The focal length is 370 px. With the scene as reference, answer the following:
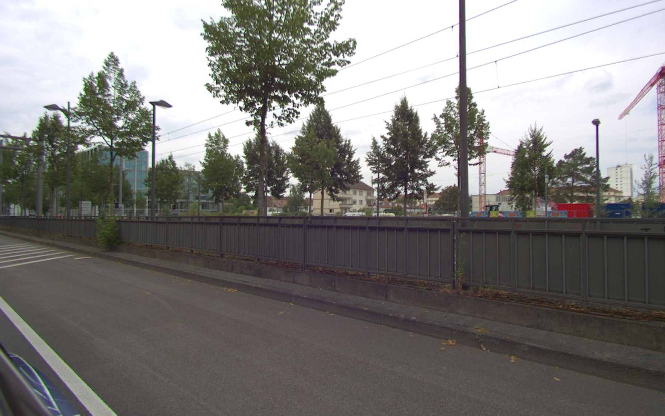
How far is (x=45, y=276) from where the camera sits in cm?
853

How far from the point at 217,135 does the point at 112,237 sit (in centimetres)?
1831

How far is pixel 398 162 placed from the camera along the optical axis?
30.9 meters

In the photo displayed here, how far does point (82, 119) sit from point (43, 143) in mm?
15693

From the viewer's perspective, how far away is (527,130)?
25539 millimetres

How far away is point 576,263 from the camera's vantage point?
3.95 metres

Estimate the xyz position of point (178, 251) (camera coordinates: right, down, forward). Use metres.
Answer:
(-4.14, 1.14, 9.94)

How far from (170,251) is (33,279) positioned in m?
2.92

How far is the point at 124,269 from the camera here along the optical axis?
9.38m

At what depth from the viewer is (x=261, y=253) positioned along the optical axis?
7.52m

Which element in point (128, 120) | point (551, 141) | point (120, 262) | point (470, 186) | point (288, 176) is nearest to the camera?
point (470, 186)

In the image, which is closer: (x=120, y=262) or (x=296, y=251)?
(x=296, y=251)

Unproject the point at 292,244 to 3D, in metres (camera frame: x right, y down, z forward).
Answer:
(-0.76, 0.68, 6.94)

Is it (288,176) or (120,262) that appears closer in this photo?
(120,262)

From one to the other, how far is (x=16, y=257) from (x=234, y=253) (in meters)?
9.54

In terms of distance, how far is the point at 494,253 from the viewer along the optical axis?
449 cm

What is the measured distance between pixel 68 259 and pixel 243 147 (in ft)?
113

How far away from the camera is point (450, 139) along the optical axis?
17.8 meters

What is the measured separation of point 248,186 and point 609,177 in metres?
77.3

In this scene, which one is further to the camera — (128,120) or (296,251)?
(128,120)

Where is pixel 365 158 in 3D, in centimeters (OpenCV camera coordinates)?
(300, -435, 3332)

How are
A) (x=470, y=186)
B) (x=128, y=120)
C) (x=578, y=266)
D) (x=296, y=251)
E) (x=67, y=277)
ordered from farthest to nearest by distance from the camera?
(x=128, y=120) → (x=67, y=277) → (x=296, y=251) → (x=470, y=186) → (x=578, y=266)

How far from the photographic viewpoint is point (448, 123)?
1585cm
